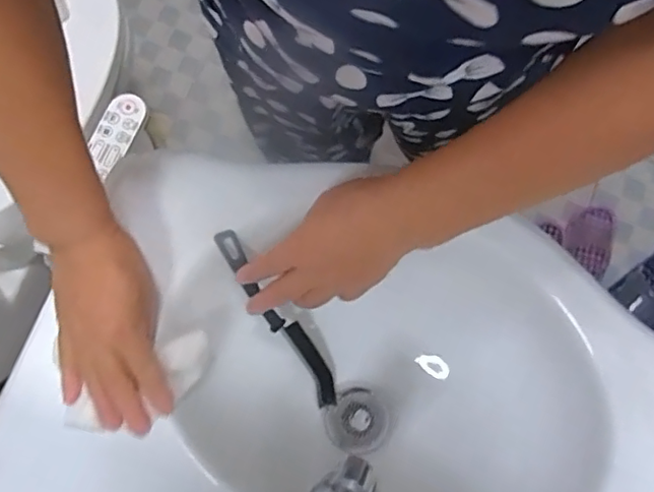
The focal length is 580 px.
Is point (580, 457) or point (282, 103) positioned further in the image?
point (282, 103)

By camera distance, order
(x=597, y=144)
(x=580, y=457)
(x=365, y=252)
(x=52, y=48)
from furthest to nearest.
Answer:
(x=580, y=457) → (x=365, y=252) → (x=52, y=48) → (x=597, y=144)

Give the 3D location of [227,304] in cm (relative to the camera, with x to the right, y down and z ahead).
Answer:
(-9.3, 5.5, 54.7)

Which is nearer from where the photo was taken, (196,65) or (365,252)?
(365,252)

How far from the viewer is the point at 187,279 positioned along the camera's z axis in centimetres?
50.9

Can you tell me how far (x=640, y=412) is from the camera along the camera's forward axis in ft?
1.56

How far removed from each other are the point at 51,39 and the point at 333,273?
0.802ft

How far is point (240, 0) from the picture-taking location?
420 mm

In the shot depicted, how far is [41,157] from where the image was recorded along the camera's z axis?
1.198ft

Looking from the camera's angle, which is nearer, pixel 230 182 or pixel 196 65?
pixel 230 182

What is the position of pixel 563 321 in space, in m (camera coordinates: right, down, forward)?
(0.205, 0.066, 0.505)

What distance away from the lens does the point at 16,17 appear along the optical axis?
12.60 inches

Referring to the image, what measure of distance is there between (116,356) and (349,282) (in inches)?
7.38

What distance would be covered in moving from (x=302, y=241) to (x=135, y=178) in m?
0.17

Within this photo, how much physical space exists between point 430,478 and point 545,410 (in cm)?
12.0

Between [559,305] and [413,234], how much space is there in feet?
0.62

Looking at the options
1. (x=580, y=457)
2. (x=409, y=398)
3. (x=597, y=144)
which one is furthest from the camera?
(x=409, y=398)

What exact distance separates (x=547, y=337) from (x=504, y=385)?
5.7cm

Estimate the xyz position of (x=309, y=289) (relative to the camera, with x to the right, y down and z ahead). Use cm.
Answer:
(-1.4, 3.4, 46.4)

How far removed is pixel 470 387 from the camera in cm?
53.3

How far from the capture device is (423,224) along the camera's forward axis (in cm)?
38.5

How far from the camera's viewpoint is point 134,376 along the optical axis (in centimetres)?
45.7

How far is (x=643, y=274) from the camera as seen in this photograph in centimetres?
121.1
